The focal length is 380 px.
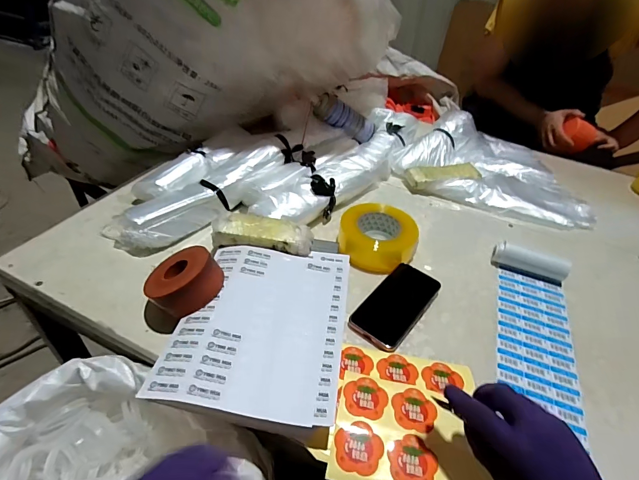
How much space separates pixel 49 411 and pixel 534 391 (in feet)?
2.06

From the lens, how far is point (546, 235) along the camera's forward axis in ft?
2.45

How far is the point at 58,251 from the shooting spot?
1.927ft

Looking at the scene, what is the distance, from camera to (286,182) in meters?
0.72

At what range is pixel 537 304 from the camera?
2.030ft

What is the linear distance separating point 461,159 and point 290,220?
509mm

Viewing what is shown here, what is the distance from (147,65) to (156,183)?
0.28m

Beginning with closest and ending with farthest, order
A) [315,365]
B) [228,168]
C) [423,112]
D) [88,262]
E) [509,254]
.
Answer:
[315,365] < [88,262] < [509,254] < [228,168] < [423,112]

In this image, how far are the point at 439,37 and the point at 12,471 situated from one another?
2.88m

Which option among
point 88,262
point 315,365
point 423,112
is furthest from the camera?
point 423,112

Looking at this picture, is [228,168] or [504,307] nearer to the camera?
[504,307]

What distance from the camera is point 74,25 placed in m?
0.79

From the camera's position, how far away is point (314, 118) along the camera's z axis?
0.89 metres

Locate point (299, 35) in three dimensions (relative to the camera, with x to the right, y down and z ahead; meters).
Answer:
(-0.038, -0.381, 0.700)

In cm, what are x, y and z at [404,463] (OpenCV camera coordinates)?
(9.3, 24.5, 41.2)

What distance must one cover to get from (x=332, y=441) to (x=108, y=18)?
0.84 metres

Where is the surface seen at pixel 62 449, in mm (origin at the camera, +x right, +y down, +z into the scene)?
(-320, 260, 468)

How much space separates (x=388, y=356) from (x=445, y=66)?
229.4 centimetres

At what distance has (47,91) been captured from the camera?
3.153 ft

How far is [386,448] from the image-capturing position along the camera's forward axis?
422 mm

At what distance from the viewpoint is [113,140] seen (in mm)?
920

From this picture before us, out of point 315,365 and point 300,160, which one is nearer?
point 315,365

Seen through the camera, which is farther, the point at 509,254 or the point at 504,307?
the point at 509,254
